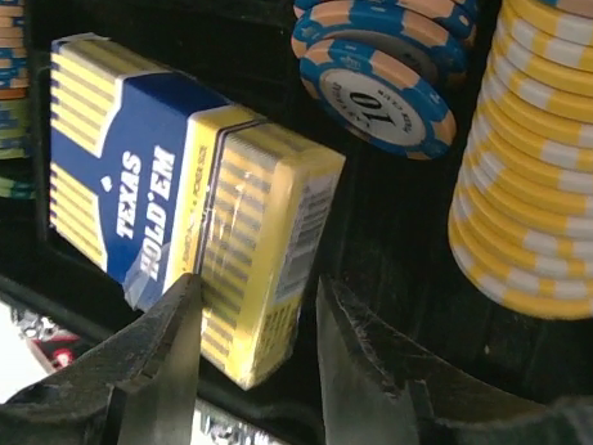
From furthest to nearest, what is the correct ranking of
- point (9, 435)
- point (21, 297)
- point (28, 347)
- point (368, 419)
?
1. point (28, 347)
2. point (21, 297)
3. point (368, 419)
4. point (9, 435)

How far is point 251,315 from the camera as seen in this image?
14.0cm

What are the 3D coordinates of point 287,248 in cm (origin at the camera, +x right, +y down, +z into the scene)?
(-0.2, 0.6, 13.2)

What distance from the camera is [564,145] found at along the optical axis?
0.328ft

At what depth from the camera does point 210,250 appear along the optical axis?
141mm

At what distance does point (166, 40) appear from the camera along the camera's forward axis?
0.168 m

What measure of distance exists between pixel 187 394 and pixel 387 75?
0.073 m

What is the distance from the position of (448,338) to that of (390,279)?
0.082ft

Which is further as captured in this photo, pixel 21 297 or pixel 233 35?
pixel 21 297

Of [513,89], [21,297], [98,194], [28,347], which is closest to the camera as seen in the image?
[513,89]

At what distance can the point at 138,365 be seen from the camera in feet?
0.274

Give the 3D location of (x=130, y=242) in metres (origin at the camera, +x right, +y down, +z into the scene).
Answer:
(-0.048, 0.006, 0.158)

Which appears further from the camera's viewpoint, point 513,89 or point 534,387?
point 534,387

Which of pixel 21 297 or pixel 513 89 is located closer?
pixel 513 89

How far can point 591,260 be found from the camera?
0.105 metres

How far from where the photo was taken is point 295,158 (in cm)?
12.5

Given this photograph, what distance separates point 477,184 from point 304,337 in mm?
80

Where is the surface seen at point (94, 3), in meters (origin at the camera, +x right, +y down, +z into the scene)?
(-0.065, -0.070, 0.173)

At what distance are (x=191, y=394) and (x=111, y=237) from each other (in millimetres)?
74

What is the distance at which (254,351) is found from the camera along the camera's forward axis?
0.144 metres

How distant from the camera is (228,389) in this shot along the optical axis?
0.534 ft

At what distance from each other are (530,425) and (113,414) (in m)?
0.043

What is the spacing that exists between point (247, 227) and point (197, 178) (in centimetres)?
1.8
